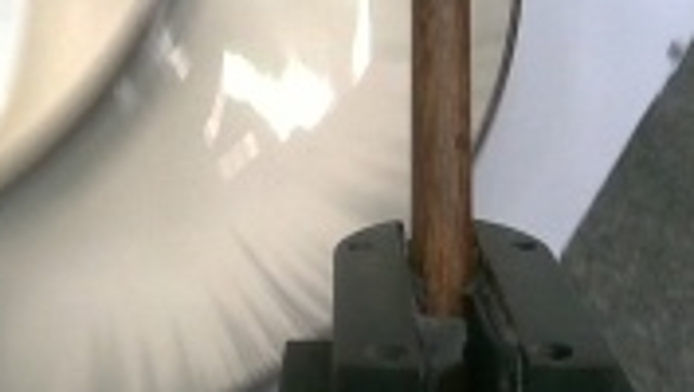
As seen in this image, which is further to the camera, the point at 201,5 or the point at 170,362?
the point at 201,5

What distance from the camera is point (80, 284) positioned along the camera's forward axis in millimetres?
160

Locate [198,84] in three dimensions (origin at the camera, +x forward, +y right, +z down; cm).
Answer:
(17.0, -2.9, -2.2)

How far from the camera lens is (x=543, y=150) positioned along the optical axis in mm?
181

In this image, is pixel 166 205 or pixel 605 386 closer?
pixel 605 386

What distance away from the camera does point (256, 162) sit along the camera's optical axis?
0.550 ft

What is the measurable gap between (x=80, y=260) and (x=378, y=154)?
6.0 centimetres

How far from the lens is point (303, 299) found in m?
0.155

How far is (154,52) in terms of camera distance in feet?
0.557

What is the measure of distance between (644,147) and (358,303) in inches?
32.98

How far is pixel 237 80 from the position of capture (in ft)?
0.560

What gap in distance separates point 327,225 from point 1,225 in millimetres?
61

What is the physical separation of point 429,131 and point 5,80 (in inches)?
3.63

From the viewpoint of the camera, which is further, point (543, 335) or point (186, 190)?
point (186, 190)

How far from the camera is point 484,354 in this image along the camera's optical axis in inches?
3.34

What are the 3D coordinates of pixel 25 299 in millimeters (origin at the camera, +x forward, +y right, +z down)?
(159, -60, 20)

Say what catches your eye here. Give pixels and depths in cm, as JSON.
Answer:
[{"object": "chopstick", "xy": [437, 13], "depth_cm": 10.3}]

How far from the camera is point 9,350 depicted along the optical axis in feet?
0.505
